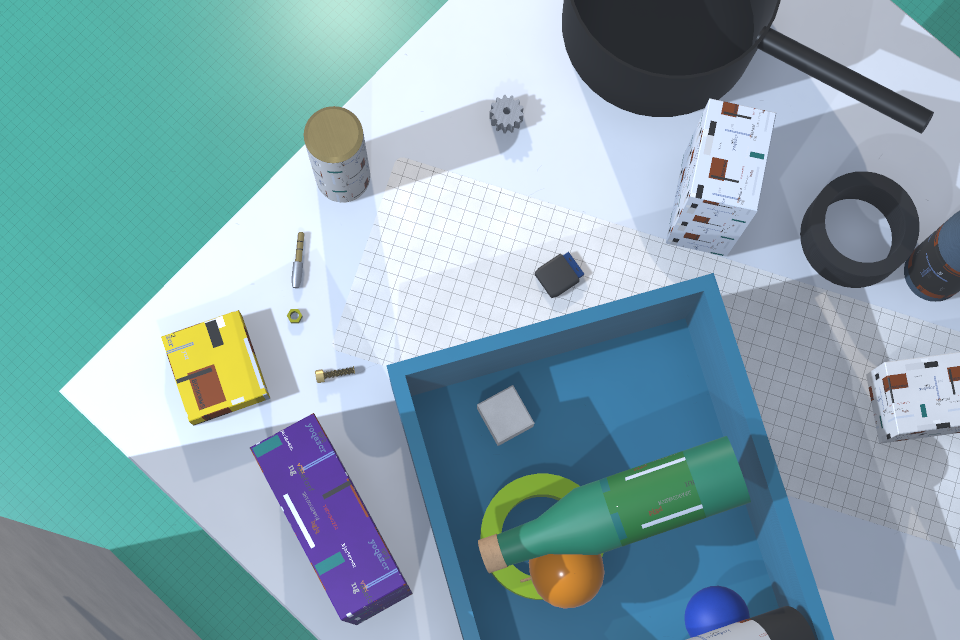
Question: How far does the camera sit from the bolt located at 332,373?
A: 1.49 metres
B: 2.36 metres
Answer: A

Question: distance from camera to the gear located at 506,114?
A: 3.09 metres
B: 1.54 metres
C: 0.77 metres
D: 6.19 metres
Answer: B

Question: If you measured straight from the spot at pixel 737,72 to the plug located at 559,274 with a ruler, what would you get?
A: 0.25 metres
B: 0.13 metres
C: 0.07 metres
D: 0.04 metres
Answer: A

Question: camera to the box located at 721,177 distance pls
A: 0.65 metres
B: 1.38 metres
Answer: B

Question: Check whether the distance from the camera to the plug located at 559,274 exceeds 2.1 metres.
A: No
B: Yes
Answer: A

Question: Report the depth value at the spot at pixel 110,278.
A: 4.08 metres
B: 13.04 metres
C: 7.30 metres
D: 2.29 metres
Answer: D

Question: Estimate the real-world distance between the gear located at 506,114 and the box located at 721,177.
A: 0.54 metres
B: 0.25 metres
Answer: B

